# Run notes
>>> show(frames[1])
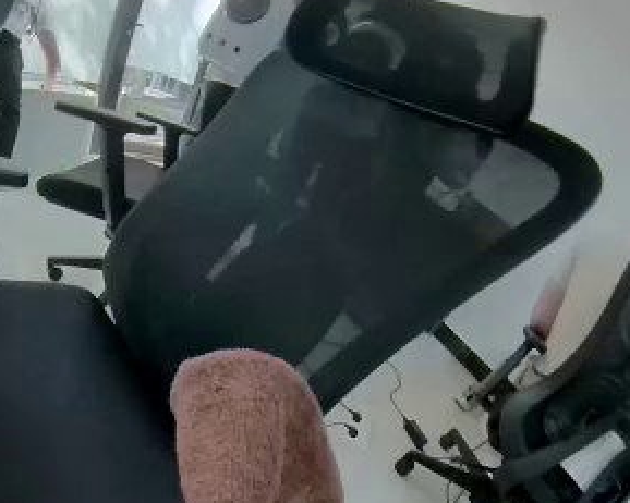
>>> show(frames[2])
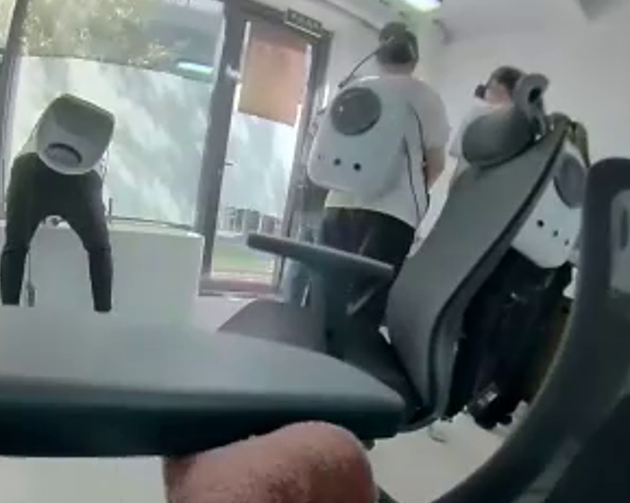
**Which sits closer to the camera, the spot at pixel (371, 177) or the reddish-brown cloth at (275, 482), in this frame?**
the reddish-brown cloth at (275, 482)

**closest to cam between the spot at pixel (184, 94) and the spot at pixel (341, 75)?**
the spot at pixel (184, 94)

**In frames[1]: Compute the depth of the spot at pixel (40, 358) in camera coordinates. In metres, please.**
0.301 m

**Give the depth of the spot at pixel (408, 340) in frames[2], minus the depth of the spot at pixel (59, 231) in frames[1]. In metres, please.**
-0.544 m

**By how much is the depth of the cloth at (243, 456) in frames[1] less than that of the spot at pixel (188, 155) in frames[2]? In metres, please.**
2.654 m

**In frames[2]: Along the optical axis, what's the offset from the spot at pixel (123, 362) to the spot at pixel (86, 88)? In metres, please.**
2.128 m

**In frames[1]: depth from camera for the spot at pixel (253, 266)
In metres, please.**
0.388 m

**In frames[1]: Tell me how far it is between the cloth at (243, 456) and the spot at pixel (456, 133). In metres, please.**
0.416 m

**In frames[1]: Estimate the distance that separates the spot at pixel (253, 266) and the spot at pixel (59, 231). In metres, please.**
1.484 m

